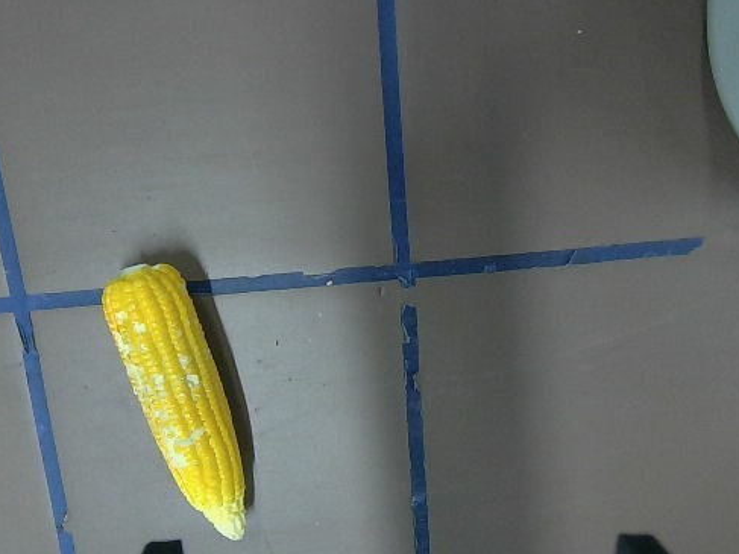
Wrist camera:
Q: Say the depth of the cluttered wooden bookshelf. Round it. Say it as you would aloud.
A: Can't see any cluttered wooden bookshelf
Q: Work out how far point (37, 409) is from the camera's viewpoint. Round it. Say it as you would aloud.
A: Forty-four centimetres
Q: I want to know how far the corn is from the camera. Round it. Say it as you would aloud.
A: Forty-one centimetres
